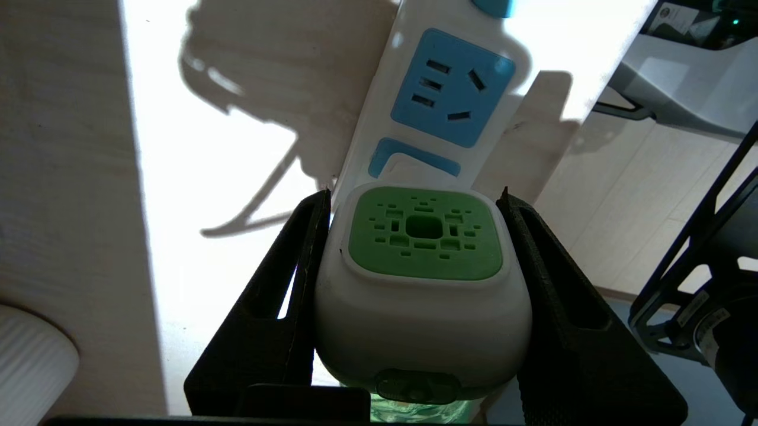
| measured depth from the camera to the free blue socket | 16.0 centimetres |
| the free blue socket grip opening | 4.1 centimetres |
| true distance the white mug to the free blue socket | 32.0 centimetres |
